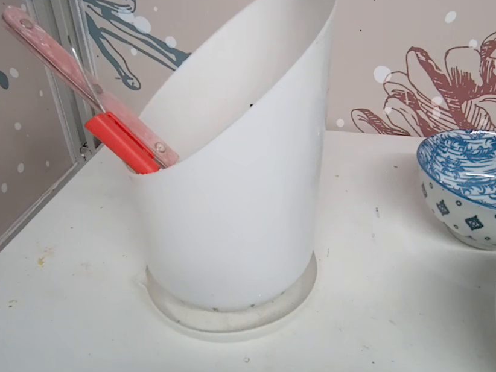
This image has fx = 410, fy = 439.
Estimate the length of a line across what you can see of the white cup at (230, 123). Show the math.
Actual size ≈ 16.8 cm
Opposite edges: (215, 310), (240, 11)
Apparent size = √((240 − 215)² + (310 − 11)²) = 300 px
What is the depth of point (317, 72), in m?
0.177
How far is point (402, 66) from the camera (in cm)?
45.2
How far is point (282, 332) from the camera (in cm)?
25.0
